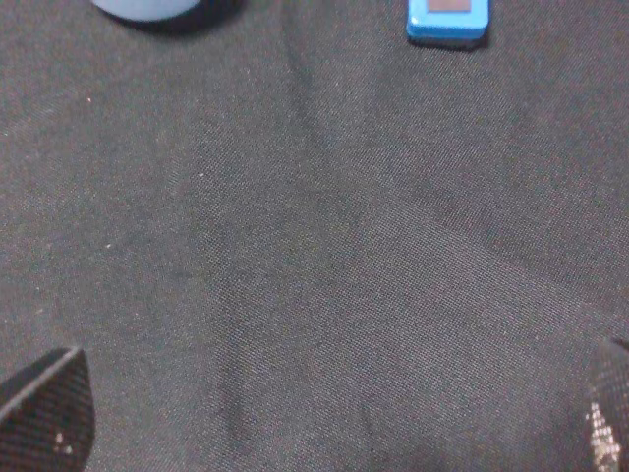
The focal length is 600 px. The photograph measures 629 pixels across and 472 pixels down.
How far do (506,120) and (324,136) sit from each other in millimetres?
129

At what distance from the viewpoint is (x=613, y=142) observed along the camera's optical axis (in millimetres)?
425

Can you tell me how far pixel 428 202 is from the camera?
1.331 feet

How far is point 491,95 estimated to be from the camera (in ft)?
1.395

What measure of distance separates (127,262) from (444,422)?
0.742 ft

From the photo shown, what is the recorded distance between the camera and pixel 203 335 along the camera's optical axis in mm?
378

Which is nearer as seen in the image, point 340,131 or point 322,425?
point 322,425

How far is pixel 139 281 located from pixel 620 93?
0.359 m

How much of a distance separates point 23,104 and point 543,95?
357 millimetres

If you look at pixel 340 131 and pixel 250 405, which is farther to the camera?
pixel 340 131

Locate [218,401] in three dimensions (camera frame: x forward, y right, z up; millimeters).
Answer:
(372, -59, -104)

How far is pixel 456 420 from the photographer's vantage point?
0.381 m

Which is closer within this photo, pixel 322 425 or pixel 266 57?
pixel 322 425

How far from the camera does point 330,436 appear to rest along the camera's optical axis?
374mm

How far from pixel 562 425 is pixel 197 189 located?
28.1cm

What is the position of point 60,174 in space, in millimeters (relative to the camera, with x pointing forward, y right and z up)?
(392, -165, 38)

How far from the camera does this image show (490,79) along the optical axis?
428mm

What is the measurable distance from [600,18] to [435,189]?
0.184 metres

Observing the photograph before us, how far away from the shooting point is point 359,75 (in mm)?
421

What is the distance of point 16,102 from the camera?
0.400m

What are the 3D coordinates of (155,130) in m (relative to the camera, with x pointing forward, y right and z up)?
(0.403, -0.106, 0.069)
